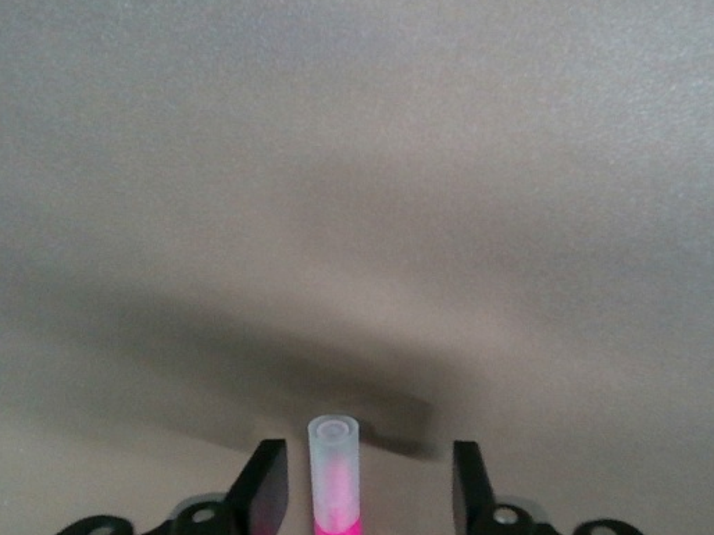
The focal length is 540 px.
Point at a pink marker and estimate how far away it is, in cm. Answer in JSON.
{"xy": [339, 532], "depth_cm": 17.2}
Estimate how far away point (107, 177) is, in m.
0.143
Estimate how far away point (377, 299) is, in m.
0.152
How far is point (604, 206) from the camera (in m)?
0.139
